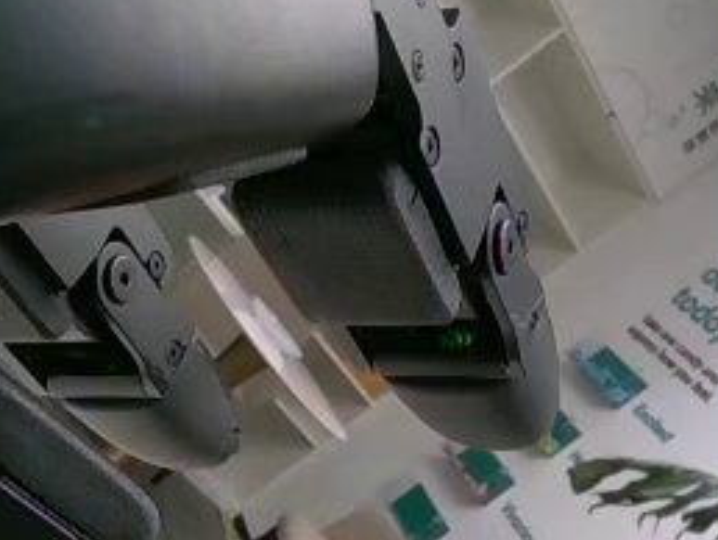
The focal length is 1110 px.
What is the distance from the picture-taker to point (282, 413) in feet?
12.007

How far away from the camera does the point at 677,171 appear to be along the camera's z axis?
402.6cm

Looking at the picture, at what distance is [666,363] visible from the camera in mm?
3442

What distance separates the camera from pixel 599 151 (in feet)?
13.448

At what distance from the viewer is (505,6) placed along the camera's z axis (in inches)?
153.57

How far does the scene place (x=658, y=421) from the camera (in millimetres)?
3299

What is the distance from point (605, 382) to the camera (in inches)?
138.12
